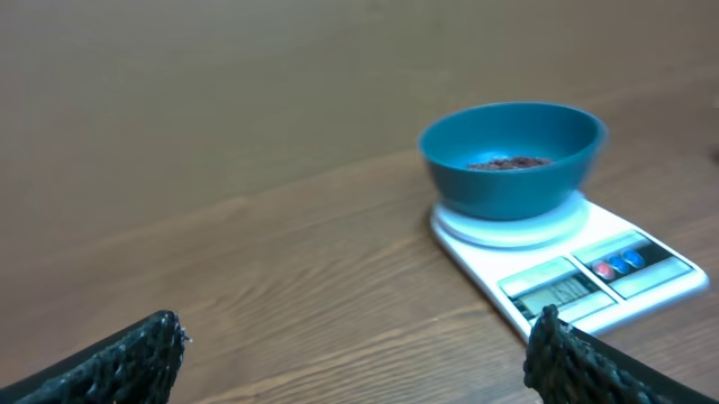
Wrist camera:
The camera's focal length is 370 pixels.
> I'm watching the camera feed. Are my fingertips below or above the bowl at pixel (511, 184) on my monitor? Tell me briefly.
In the shot, the fingertips are below the bowl at pixel (511, 184).
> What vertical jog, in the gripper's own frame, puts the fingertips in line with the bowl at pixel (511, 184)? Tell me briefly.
The gripper should go 1.8 in down.
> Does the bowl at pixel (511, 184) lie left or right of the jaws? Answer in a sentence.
The bowl at pixel (511, 184) is positioned to the gripper's right.
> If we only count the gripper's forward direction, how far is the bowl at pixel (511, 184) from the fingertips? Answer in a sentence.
Along where the gripper points, the separation between its tips and the bowl at pixel (511, 184) is 8.0 in.
